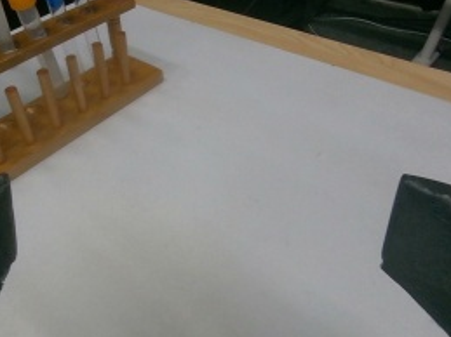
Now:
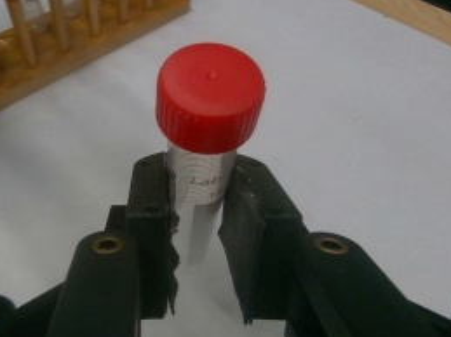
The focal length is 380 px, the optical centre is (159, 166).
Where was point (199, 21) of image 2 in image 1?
[172, 88]
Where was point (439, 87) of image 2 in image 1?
[386, 119]
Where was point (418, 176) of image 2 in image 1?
[378, 196]
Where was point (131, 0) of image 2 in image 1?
[111, 78]
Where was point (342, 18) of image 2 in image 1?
[295, 71]
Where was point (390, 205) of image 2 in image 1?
[356, 225]
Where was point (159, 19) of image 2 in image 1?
[137, 91]
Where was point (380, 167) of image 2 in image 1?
[343, 193]
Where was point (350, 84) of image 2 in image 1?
[309, 125]
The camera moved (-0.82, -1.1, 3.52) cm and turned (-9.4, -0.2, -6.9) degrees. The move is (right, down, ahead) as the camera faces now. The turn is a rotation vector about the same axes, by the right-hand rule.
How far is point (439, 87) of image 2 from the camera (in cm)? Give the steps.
In image 1: (386, 119)
Lens distortion: small
With the camera's turn undone = (386, 119) rotated by (9.4, 0.2, 6.9) degrees = (402, 83)
Shift in x = 402 − 439 = -37 px
Pixels from centre = 402 − 159 = 243 px
Depth = (focal length × move right − pixels from centre × move ahead) ÷ shift = (380 × (-0.82) − 243 × 3.52) ÷ (-37) = (-311.6 − 855.36) ÷ (-37) = -1166.96 ÷ (-37) = 31.5 cm
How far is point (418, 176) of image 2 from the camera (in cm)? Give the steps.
In image 1: (378, 196)
Lens distortion: small
With the camera's turn undone = (378, 196) rotated by (9.4, 0.2, 6.9) degrees = (377, 160)
Shift in x = 377 − 418 = -41 px
Pixels from centre = 377 − 159 = 218 px
Depth = (focal length × move right − pixels from centre × move ahead) ÷ shift = (380 × (-0.82) − 218 × 3.52) ÷ (-41) = (-311.6 − 767.36) ÷ (-41) = -1078.96 ÷ (-41) = 26.3 cm
